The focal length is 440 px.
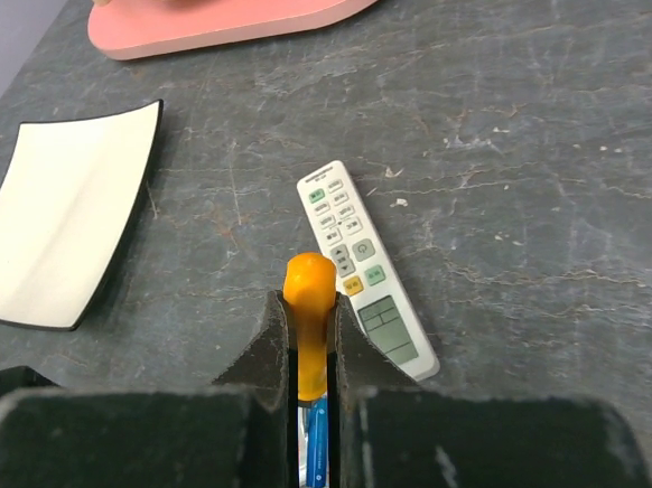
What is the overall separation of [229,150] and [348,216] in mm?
148

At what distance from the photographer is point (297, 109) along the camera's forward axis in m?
0.355

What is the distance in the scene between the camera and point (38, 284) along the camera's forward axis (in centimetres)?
37.5

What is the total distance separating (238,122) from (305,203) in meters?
0.132

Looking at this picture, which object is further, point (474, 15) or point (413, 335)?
point (474, 15)

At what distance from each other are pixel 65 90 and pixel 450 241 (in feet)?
1.652

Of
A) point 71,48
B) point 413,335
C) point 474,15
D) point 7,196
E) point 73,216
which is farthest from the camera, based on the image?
point 71,48

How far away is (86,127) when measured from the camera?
0.437 meters

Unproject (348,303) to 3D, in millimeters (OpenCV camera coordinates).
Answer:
(7, 19, 142)

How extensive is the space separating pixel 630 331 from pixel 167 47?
445mm

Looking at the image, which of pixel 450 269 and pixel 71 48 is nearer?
pixel 450 269

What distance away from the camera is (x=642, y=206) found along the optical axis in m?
0.229

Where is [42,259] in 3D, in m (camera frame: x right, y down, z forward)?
(-0.258, 0.014, 0.390)

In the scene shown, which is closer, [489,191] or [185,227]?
[489,191]

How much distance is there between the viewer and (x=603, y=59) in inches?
10.67

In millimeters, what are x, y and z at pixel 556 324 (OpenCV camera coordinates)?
(117, 41, 222)

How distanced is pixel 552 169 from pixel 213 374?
24.6cm

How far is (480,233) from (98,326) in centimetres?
29.5

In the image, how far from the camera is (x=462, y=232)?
10.27 inches

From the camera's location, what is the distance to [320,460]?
21.6cm

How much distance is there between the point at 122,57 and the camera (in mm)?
467

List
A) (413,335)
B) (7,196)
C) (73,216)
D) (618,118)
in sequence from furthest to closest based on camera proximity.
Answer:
(7,196), (73,216), (618,118), (413,335)

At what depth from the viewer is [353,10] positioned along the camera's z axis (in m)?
0.352
